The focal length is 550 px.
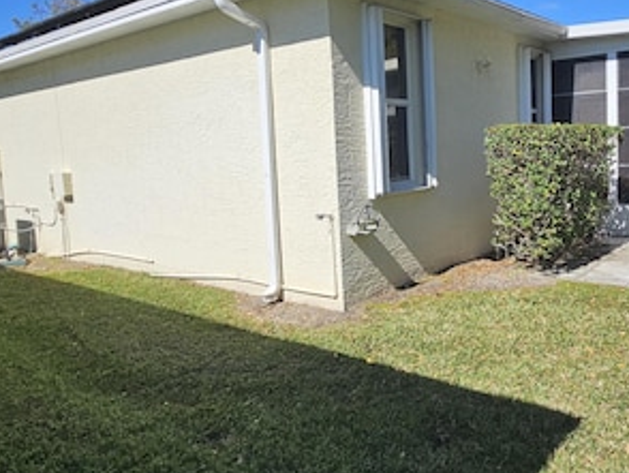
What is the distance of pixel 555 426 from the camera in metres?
2.95

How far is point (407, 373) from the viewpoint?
3.89 m

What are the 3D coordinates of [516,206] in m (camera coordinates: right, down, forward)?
(2.36, -0.36, 6.06)

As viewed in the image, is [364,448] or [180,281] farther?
[180,281]

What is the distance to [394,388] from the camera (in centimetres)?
367

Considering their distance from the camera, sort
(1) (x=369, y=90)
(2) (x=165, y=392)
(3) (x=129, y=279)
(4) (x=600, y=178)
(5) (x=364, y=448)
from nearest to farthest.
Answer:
(5) (x=364, y=448) → (2) (x=165, y=392) → (1) (x=369, y=90) → (4) (x=600, y=178) → (3) (x=129, y=279)

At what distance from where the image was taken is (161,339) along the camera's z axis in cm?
508

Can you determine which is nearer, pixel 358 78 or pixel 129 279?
pixel 358 78

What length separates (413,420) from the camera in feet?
10.6

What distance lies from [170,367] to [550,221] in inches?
161

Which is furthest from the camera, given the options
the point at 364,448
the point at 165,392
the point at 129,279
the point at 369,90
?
the point at 129,279

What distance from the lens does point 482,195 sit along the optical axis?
7.07 m

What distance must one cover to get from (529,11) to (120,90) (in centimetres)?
557

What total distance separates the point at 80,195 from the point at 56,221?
3.14 ft

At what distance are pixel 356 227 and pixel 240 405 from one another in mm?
2365

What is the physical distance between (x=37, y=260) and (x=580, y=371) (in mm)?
8808

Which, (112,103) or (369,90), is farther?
(112,103)

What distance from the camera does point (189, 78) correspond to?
22.5 ft

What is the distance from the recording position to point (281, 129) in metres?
5.83

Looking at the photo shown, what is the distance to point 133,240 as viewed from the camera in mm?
8374

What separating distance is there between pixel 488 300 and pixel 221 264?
3275mm

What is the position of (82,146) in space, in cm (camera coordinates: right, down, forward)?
(-329, -139, 894)

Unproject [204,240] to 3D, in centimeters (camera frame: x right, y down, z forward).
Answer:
(-125, 1, 717)
